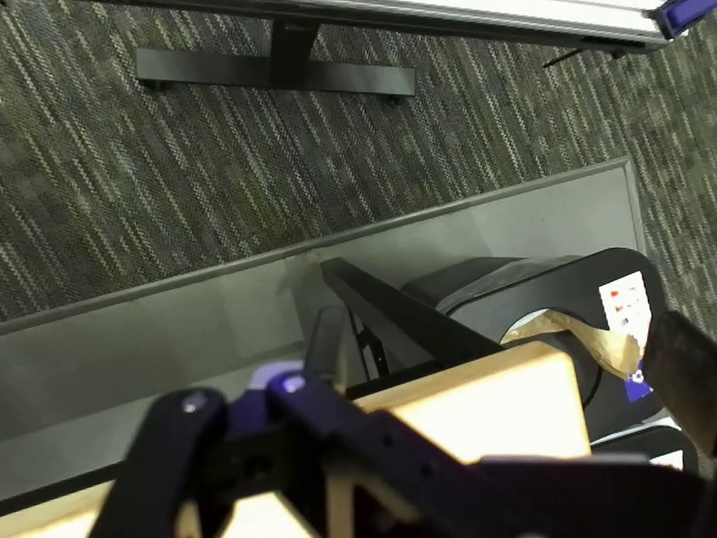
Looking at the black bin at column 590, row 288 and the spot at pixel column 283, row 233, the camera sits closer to the black bin at column 590, row 288.
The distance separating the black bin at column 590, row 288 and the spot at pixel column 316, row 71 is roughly 0.73 m.
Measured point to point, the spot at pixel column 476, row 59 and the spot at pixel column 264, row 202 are 0.62 m apart.
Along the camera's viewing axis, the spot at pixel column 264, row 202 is 1.26 m out.
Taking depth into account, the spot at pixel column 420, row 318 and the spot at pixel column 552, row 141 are 1.01 m apart.
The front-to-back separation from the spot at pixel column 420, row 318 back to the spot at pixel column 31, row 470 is 0.67 m.
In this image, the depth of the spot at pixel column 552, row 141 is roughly 1.39 m.
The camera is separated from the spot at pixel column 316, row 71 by 1.19 m.
